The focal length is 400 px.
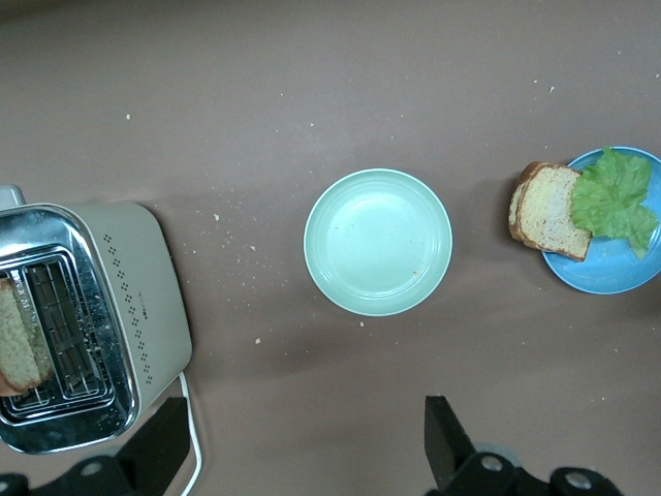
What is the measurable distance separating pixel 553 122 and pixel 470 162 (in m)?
0.12

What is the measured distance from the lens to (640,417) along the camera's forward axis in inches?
23.20

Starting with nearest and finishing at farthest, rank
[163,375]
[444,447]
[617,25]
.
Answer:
[444,447]
[163,375]
[617,25]

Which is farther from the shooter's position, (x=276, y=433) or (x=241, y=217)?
(x=276, y=433)

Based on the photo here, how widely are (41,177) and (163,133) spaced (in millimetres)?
181

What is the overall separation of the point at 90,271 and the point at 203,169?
0.22m

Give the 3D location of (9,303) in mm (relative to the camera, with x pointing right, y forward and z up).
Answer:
(-306, 375, -48)

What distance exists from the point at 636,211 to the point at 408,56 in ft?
1.15

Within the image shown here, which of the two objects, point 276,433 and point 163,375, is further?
point 276,433

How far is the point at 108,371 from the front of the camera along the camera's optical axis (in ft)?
1.28

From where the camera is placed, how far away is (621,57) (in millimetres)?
527

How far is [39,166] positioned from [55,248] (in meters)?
0.25

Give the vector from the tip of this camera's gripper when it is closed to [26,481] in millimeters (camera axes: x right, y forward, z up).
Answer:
(-67, -64, 5)

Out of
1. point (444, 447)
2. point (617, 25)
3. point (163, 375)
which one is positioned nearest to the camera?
point (444, 447)

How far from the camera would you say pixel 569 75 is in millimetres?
530

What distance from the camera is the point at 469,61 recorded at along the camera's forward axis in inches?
20.75

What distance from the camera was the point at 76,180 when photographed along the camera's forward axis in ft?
1.79

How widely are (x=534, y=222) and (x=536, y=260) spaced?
0.09 m

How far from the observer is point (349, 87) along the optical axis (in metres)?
0.53

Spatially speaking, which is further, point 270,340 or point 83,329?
point 270,340

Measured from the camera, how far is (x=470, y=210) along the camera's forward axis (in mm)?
551

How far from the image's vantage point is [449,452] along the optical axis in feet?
0.38

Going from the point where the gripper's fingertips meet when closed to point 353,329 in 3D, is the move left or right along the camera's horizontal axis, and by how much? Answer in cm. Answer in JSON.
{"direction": "right", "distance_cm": 3.9}

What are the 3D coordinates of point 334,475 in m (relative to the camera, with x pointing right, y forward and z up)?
(0.000, 0.600, -0.337)

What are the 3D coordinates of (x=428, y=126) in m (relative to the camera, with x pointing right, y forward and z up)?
(0.127, 0.537, 0.170)

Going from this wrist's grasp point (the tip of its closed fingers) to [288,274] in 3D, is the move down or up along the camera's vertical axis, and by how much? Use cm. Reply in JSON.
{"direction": "up", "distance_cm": 3.2}

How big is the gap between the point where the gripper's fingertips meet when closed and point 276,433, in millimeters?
480
